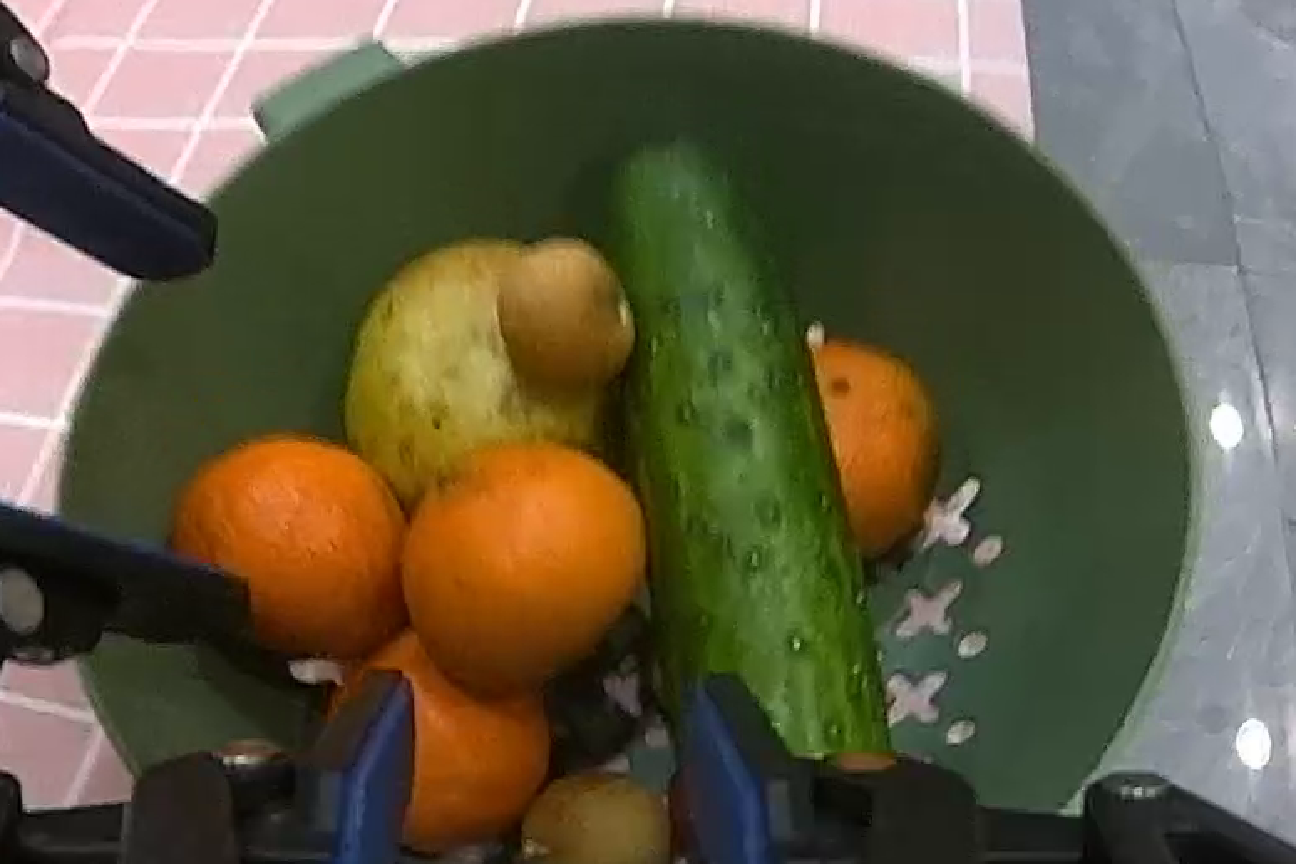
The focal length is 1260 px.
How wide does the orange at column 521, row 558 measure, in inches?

1.7 inches

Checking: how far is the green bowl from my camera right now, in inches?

10.0 inches

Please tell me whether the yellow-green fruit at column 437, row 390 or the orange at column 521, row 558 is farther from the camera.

The yellow-green fruit

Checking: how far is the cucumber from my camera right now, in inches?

8.0 inches

